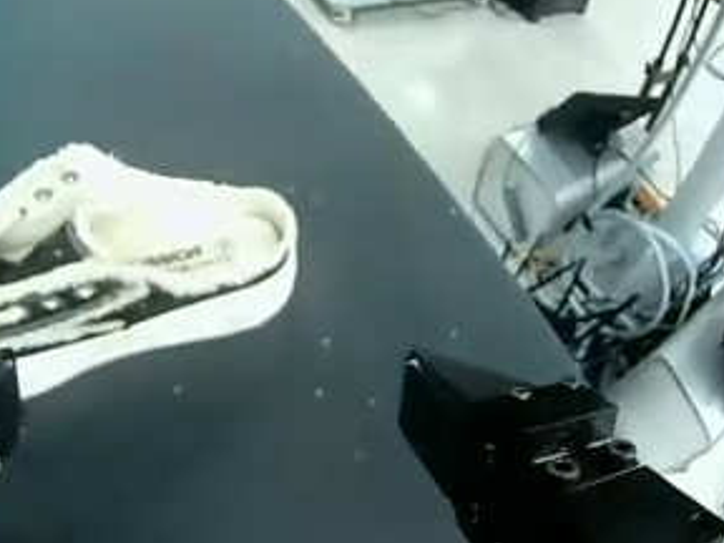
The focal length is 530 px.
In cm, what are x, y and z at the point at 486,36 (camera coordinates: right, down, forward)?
(52.9, -87.2, 190.3)

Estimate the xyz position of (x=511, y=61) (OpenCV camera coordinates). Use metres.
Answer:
(0.593, -0.736, 1.827)

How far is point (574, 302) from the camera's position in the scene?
3.614 feet

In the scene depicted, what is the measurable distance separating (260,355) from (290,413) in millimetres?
39

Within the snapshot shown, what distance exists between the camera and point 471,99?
65.35 inches

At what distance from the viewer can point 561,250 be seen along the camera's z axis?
1.111 m

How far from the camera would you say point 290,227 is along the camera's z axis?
0.293 metres

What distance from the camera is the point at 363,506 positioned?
0.862ft

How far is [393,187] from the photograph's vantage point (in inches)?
15.28

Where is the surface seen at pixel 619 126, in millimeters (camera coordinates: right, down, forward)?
(597, -283, 1068)

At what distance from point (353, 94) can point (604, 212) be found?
0.709 metres

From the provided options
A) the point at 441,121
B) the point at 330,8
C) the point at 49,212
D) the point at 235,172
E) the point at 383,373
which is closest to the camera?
the point at 49,212

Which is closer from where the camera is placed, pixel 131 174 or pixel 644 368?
pixel 131 174

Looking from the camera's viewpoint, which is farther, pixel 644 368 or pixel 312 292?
pixel 644 368

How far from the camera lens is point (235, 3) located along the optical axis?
516 millimetres

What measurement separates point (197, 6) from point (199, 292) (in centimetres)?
40.5

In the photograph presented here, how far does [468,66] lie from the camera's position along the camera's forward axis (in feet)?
5.808

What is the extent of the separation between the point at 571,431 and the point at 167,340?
256 millimetres

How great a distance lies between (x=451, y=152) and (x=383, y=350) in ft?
4.175

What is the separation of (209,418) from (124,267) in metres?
0.105

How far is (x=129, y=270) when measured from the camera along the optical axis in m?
0.217

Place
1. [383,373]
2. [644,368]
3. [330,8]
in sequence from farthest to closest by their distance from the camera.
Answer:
[330,8]
[644,368]
[383,373]

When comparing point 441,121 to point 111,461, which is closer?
point 111,461
